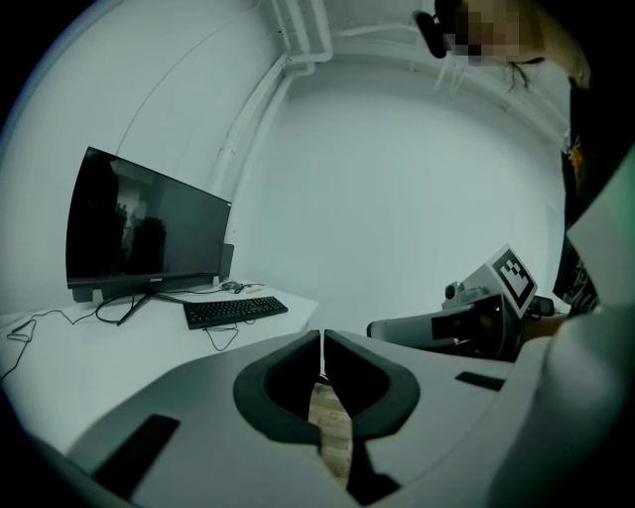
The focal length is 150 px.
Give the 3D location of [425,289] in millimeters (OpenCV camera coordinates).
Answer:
(694, 219, 855)

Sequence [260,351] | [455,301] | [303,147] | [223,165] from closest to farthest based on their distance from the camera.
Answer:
[260,351], [455,301], [223,165], [303,147]

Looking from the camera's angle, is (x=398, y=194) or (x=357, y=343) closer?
(x=357, y=343)

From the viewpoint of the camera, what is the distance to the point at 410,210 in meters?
0.886

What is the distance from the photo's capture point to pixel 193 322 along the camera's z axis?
1.226 ft

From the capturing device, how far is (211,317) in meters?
0.441

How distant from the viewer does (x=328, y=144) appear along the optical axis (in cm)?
102.3

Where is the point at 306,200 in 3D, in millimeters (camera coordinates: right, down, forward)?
(-95, -401, 1053)

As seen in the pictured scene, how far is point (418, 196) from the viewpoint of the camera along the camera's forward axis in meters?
0.873

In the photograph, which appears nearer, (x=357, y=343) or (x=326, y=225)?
(x=357, y=343)

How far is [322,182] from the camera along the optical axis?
1026mm

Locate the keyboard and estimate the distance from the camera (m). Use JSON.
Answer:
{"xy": [235, 310], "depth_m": 0.536}

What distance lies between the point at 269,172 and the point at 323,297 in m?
1.104

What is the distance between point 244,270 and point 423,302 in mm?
1346

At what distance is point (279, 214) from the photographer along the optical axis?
110.2 cm

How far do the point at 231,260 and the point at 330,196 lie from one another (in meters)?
0.789

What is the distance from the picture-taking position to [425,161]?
85.6 centimetres

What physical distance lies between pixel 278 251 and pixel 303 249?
7.71 inches
